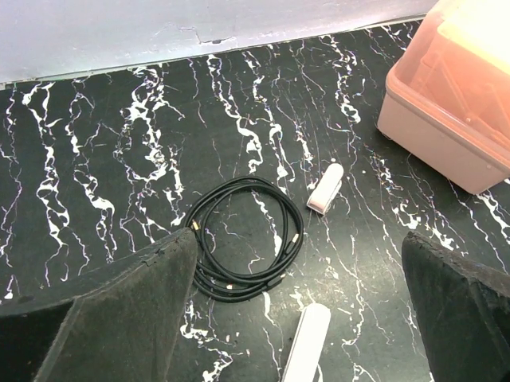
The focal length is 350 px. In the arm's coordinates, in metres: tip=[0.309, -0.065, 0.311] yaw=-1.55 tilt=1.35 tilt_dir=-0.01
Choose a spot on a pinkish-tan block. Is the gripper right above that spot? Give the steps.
Pinkish-tan block: at (325, 189)
Spot straight below the gripper: (273, 319)
Offset right in the picture ~ 0.061 m
Offset up in the picture ~ 0.159 m
Picture right, in the arm's axes = (cos(yaw), sin(yaw)) = (cos(-1.55), sin(-1.55)) = (0.021, -1.000)
Picture up, in the arm's axes = (-sin(yaw), cos(yaw)) = (1.000, 0.021)
Move = offset right * picture right + offset up * picture up = 0.061 * (0.021, -1.000) + 0.159 * (1.000, 0.021) = (0.160, -0.058) m
Goal = tip + move = (0.309, -0.065) + (0.160, -0.058) = (0.469, -0.123) m
Length of the move = sqrt(0.160**2 + (-0.058)**2) = 0.170 m
Lined up (within 0.02 m)? 0.170 >= 0.02, so no
